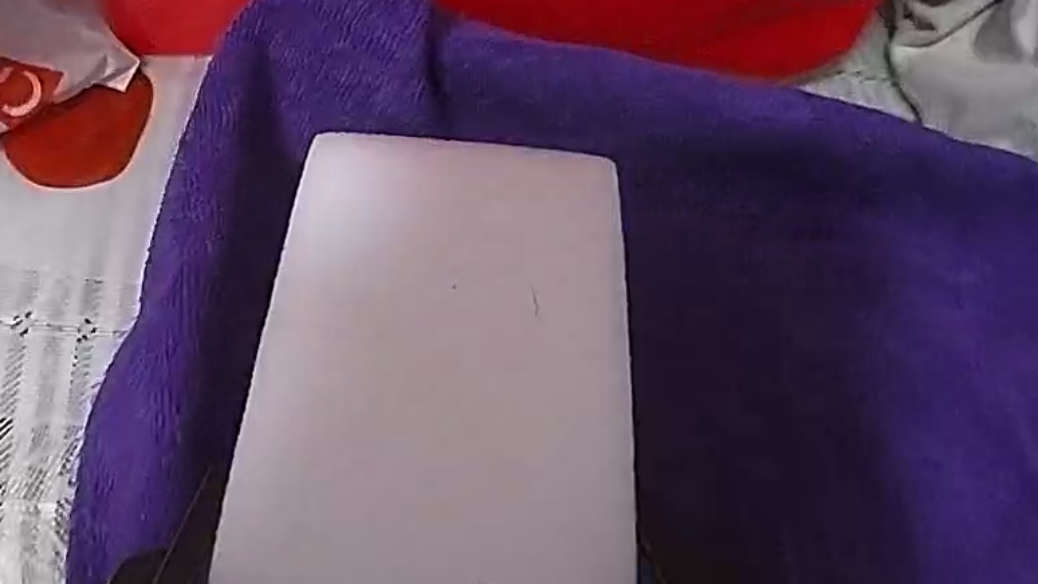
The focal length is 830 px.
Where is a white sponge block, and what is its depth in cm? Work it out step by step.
Location: (439, 414)
Endpoints: (246, 401), (634, 435)
Span in pixels = √((634 − 246)² + (435 − 401)²) = 389 px
Actual span ≈ 4.9 cm
Distance from the camera = focal length × actual span ÷ span in pixels = 830 × 4.9 ÷ 389 = 10.5 cm
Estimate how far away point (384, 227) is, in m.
0.119
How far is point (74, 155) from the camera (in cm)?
19.3
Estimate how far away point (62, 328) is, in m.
0.171
